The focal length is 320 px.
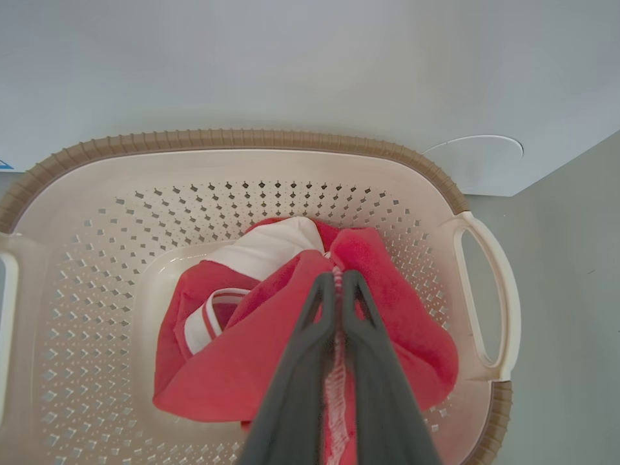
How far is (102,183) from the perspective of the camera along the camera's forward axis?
0.214 m

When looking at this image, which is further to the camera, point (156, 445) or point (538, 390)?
point (538, 390)

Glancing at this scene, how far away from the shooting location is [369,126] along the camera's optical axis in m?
0.221

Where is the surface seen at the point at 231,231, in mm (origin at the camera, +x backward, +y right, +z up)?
(-296, -70, 0)

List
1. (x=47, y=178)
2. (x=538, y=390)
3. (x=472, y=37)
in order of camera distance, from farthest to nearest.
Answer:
(x=538, y=390) → (x=47, y=178) → (x=472, y=37)

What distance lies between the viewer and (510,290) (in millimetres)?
166

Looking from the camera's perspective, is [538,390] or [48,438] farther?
[538,390]

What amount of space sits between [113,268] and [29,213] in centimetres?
8.4

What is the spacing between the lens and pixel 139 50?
0.517ft

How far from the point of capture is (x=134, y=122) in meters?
0.212

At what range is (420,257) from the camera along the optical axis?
9.37 inches

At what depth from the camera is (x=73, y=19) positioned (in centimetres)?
14.1

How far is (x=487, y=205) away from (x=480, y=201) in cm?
1.1

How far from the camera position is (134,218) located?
25.3cm

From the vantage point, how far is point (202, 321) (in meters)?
0.200

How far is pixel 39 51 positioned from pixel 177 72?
0.200 feet

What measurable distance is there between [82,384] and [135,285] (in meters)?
0.084

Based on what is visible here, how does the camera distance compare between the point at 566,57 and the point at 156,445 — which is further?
the point at 156,445

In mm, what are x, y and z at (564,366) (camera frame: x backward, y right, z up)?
(-312, 277, -148)

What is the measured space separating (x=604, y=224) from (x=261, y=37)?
48.3 cm

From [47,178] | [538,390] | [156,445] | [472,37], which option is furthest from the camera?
[538,390]

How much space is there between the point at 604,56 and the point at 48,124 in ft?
1.120

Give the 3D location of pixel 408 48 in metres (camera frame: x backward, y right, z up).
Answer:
(-0.156, 0.051, 0.096)
